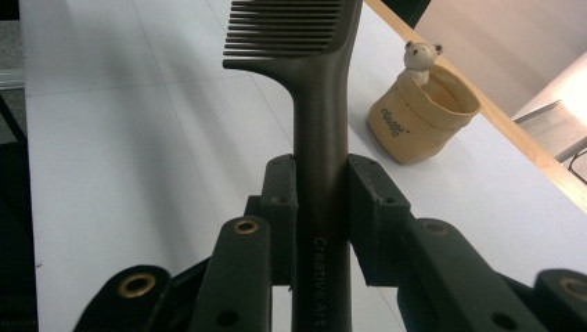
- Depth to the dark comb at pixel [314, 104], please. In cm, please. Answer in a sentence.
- Relative to the camera, the dark comb at pixel [314, 104] sits at a depth of 8.8 cm.
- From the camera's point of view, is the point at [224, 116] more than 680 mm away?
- no
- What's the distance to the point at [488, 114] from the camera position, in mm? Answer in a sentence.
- The point at [488, 114] lies at roughly 467 mm from the camera.
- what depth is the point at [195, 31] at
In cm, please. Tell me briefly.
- The point at [195, 31] sits 35.9 cm from the camera.
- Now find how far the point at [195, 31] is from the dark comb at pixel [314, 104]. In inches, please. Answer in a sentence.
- The straight-line distance between the dark comb at pixel [314, 104] and the point at [195, 31] is 13.0 in.
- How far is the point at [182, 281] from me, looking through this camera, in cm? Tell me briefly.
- The point at [182, 281] sits 6.5 cm from the camera.
